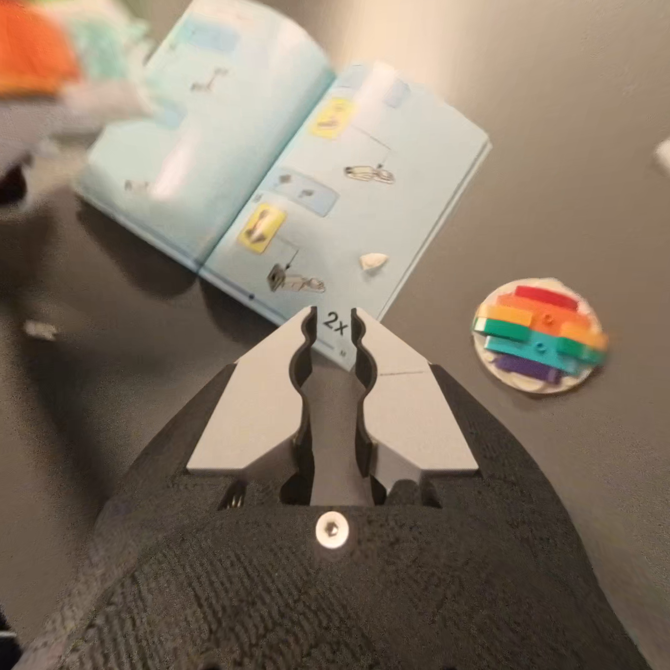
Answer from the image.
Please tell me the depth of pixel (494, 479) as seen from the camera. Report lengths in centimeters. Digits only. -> 6.2
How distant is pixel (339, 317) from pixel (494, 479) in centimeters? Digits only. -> 12.1
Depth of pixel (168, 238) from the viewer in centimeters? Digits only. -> 18.1
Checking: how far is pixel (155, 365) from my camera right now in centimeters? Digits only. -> 18.6
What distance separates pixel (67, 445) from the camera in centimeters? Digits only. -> 18.5
